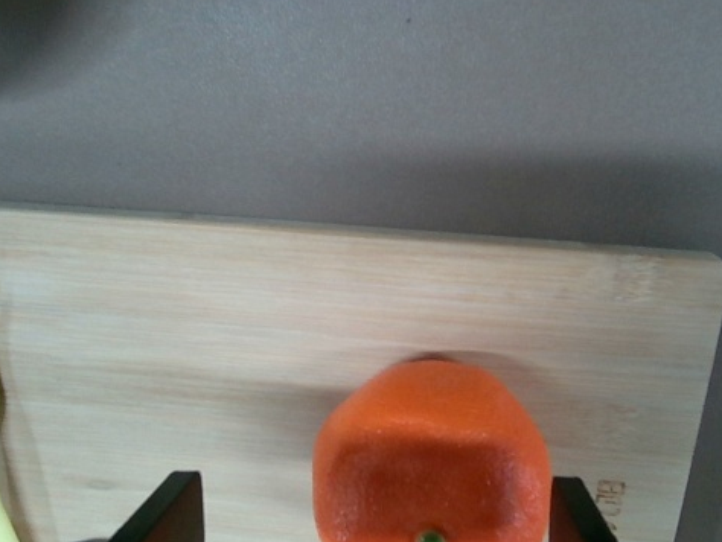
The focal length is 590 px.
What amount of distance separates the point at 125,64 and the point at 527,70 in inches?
5.35

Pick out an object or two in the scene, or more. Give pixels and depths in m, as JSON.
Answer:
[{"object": "orange", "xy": [433, 484], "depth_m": 0.158}]

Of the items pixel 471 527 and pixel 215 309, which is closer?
pixel 471 527

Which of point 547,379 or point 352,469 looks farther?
point 547,379

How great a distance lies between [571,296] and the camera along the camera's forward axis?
19.3cm

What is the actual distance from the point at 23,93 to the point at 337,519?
0.180 meters

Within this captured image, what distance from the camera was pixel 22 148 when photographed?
0.223 m

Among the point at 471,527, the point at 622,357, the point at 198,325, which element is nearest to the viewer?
the point at 471,527

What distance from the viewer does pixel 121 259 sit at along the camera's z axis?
21.4cm

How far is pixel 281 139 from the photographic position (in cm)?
20.8

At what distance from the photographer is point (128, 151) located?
21.8 centimetres

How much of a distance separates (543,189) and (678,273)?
0.172ft

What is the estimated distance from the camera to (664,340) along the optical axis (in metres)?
0.191

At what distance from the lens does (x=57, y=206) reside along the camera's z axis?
0.738 feet

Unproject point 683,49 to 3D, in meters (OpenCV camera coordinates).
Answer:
(0.103, -0.071, 0.181)

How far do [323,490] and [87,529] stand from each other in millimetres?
132

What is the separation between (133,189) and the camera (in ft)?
0.725

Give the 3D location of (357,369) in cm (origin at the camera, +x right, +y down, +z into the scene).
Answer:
(-0.1, 3.5, 21.1)
